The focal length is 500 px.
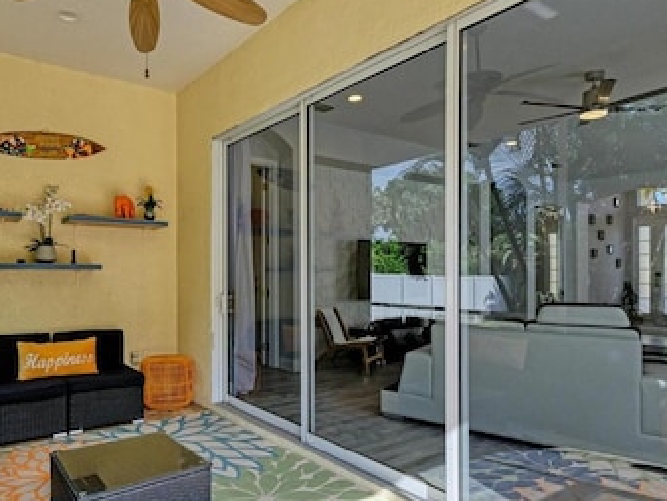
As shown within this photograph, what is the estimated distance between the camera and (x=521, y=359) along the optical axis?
2792 millimetres

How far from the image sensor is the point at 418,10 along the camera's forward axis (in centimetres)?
278

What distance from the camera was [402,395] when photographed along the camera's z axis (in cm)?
344

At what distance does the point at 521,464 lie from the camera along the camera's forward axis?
2754 mm

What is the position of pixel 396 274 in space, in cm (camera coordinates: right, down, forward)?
(36, 16, 328)

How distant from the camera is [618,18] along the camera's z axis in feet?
7.99

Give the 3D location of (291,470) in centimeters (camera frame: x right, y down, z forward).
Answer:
(-28, 139, 311)

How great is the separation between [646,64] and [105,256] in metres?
4.12

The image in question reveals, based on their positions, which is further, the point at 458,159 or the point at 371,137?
the point at 371,137

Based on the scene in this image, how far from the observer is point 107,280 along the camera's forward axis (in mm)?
4485

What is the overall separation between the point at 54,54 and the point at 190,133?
1375 millimetres

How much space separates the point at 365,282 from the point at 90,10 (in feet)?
8.92

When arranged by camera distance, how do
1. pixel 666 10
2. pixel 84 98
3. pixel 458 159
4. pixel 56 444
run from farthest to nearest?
pixel 84 98 > pixel 56 444 > pixel 458 159 > pixel 666 10

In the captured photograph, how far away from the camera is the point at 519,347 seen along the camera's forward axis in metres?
2.79

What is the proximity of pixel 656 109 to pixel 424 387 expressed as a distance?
183cm

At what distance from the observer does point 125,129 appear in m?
4.66

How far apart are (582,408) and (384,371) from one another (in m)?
1.17

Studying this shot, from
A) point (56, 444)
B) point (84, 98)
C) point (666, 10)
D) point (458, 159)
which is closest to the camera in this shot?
point (666, 10)

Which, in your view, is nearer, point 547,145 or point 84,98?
point 547,145

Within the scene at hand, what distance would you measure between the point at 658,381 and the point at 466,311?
809mm

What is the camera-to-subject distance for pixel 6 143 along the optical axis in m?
3.92

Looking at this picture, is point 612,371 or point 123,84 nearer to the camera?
point 612,371

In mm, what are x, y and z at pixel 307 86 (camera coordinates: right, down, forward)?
(-212, -1125, 3504)
